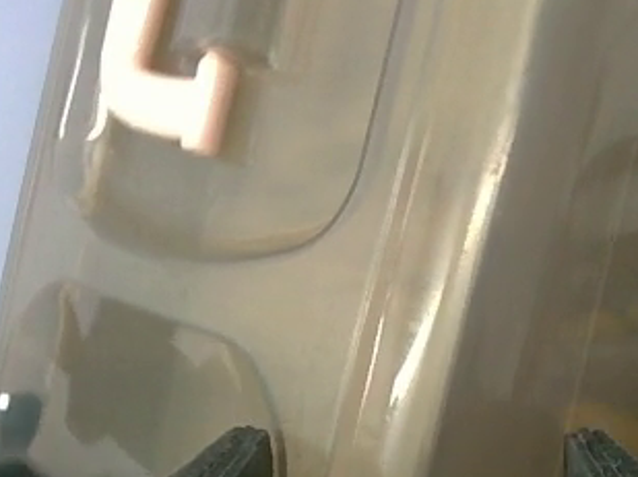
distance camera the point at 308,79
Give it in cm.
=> It's 17.0 centimetres away.
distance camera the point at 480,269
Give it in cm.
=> It's 12.8 centimetres away.
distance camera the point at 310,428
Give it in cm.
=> It's 14.4 centimetres away.
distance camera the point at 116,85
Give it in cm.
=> It's 22.4 centimetres away.
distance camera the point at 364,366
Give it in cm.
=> It's 13.7 centimetres away.
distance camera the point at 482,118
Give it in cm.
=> It's 13.2 centimetres away.
